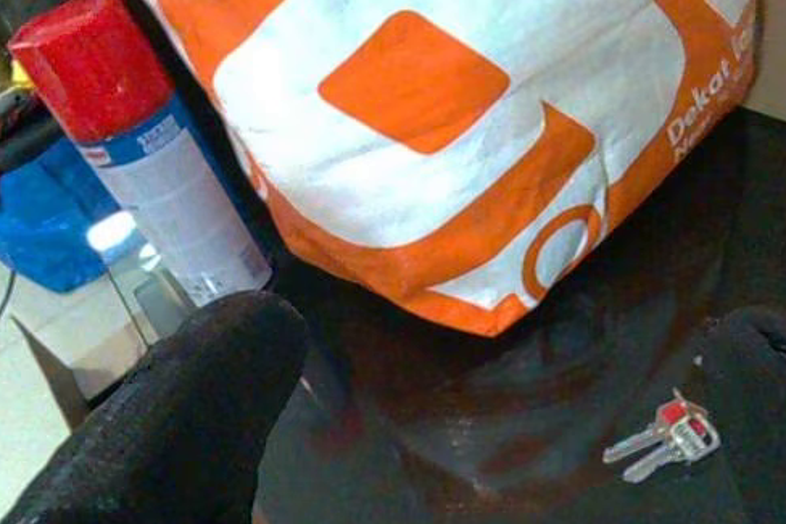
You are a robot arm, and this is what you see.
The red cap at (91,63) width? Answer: It's about 6.0 cm across.
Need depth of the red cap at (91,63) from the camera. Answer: I'd say 31.8 cm.
